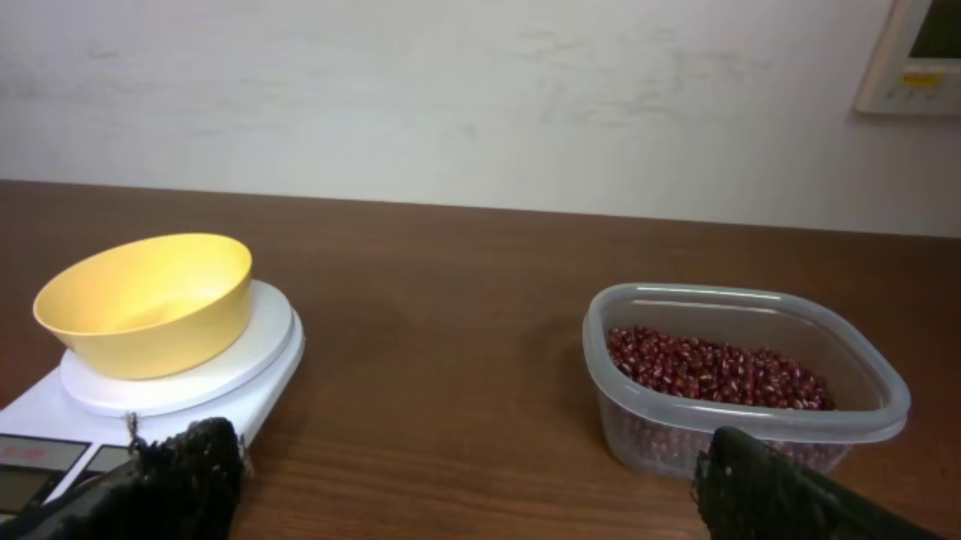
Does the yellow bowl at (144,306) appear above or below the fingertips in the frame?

The yellow bowl at (144,306) appears above the fingertips in the frame.

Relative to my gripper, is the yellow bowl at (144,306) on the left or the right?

The yellow bowl at (144,306)? left.

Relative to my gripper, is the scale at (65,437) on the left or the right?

The scale at (65,437)? left.

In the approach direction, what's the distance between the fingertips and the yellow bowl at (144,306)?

It's 23.4 cm.

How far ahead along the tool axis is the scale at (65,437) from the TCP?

13.8 cm along the approach axis.

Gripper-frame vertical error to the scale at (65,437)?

Go 13.1 cm down.

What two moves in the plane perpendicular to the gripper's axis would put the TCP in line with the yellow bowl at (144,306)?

Move 24.2 cm left and 9.9 cm down.

